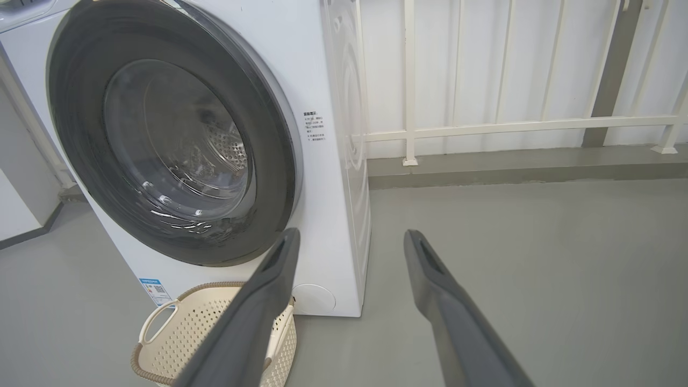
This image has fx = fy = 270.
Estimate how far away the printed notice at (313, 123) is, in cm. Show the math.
Physical size ≈ 4.6 cm
Opposite edges: (312, 111), (316, 141)
Size in the image = √((316 - 312)² + (141 - 111)²) = 30 px
Depth = focal length · physical size / size in the image = 270 · 4.6 / 30 = 41.4 cm
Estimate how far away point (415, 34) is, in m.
1.039
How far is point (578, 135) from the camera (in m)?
1.165
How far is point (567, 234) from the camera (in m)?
0.781
